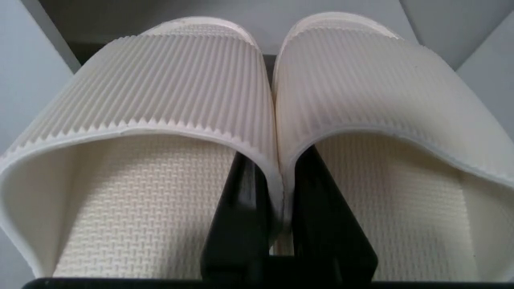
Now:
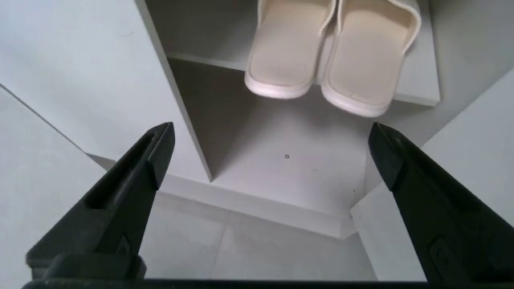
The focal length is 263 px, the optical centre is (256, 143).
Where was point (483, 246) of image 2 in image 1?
on the gripper
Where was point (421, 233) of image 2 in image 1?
on the gripper
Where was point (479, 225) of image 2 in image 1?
on the gripper
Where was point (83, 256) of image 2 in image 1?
on the gripper
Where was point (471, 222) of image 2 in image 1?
on the gripper
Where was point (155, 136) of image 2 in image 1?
on the gripper
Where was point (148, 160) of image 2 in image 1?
on the gripper
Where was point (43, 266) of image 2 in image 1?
on the gripper
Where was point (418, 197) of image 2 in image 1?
on the gripper
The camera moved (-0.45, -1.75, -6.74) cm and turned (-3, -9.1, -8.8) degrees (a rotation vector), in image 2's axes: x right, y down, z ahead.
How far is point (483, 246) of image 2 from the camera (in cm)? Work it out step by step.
Same point in image 1: it moves with the camera, so can't triangulate
Depth by eye ≈ 6.5 cm
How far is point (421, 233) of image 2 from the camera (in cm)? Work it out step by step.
Same point in image 1: it moves with the camera, so can't triangulate
Depth by eye ≈ 8.8 cm
